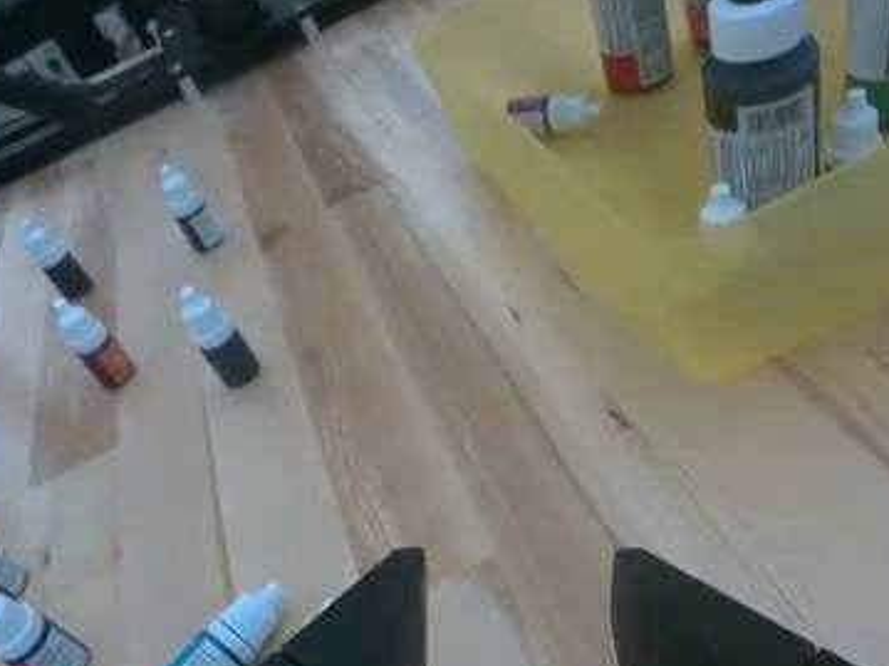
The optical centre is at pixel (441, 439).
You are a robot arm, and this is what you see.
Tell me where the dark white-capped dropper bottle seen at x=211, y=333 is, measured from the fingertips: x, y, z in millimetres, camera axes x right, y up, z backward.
(-109, 64, -230)
